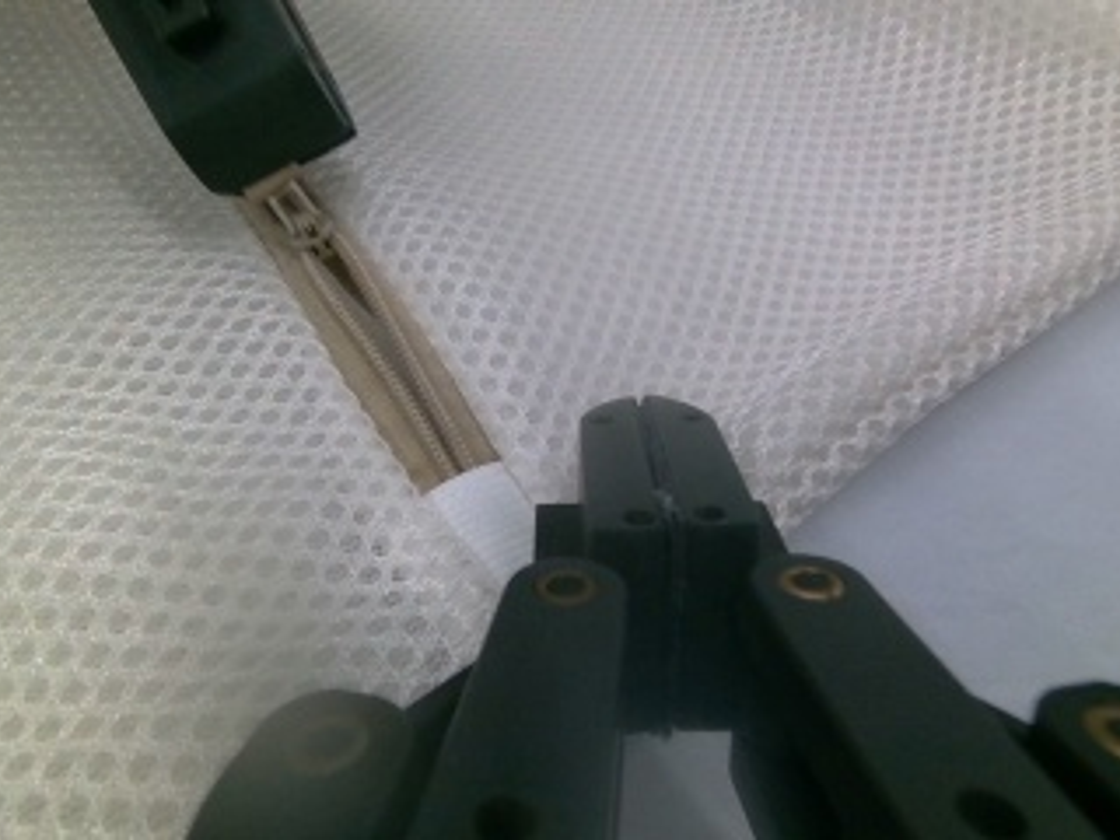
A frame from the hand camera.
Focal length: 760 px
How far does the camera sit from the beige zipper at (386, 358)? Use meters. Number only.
0.109
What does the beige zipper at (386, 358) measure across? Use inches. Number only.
0.5
